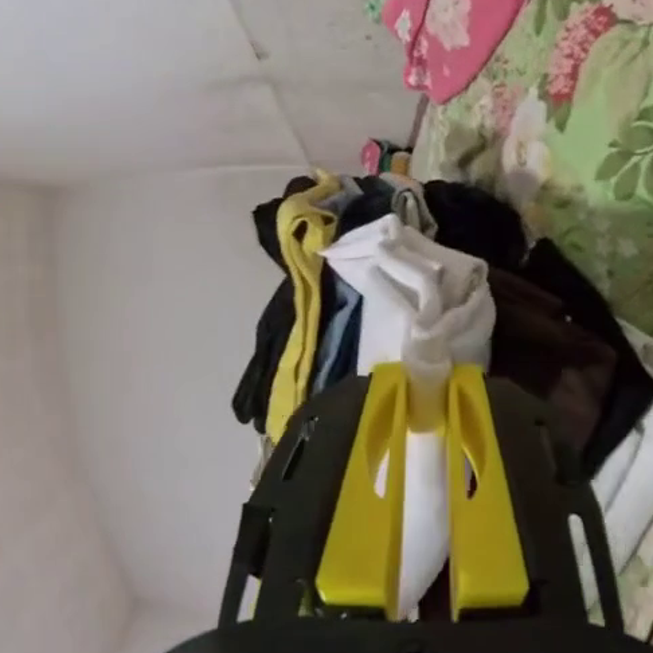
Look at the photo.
Along the viewing direction, how far away is the surface at (335, 405)? Write numbers in words. -> Ten centimetres
Between the surface at (147, 159) and the surface at (195, 473), what's closest to the camera? -> The surface at (147, 159)
What's the camera's distance to the surface at (641, 54)? Write numbers in words. -> Thirteen centimetres
What's the length of the vector from the surface at (211, 457) to the surface at (147, 159)? Write numbers in words. -> One hundred thirty centimetres
Please give distance of the surface at (641, 54) from the surface at (335, 405). Write numbers in words. -> Twenty-four centimetres
